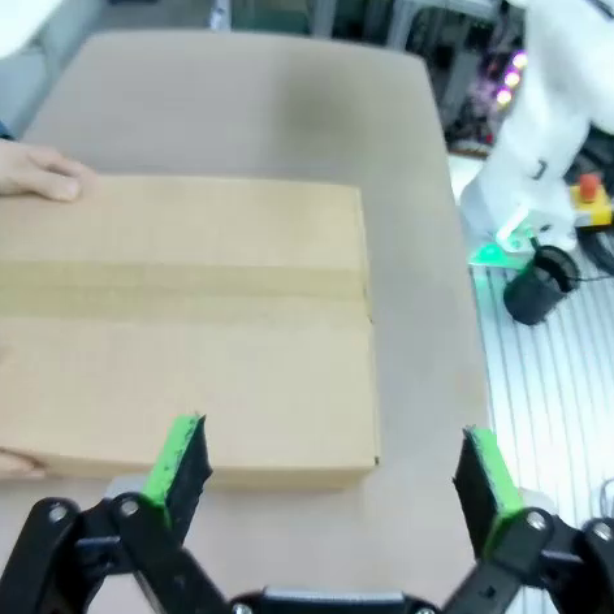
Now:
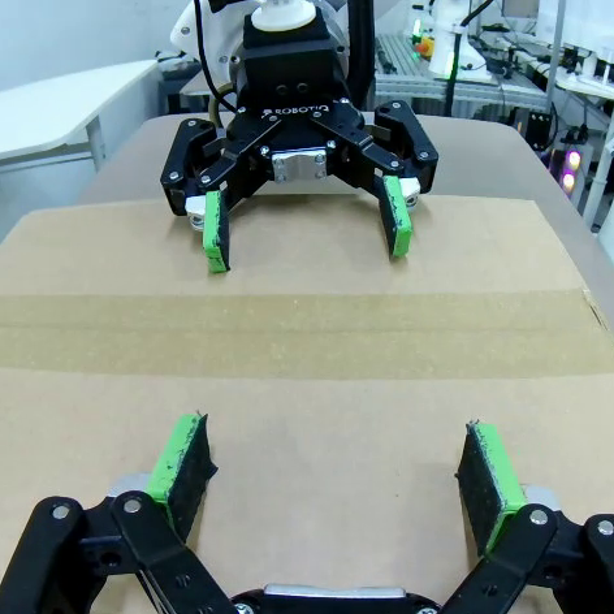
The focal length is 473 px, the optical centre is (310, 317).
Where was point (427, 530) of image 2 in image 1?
[221, 412]
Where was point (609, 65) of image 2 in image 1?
out of view
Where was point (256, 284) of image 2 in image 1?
[155, 260]
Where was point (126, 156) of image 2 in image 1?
[72, 83]
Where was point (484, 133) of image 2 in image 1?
[391, 69]
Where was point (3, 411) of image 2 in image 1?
[17, 347]
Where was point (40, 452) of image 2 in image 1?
[42, 370]
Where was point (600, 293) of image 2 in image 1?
[437, 241]
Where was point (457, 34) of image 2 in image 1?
out of view
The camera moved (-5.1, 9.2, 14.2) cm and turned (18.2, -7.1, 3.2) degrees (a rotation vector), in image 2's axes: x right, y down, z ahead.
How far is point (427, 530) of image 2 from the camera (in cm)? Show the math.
In image 1: (221, 412)
Lens distortion: too large to triangulate
Depth by eye ~ 12.7 cm
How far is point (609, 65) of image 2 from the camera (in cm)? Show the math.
In image 1: out of view, so can't triangulate
Depth by eye ~ 128.7 cm
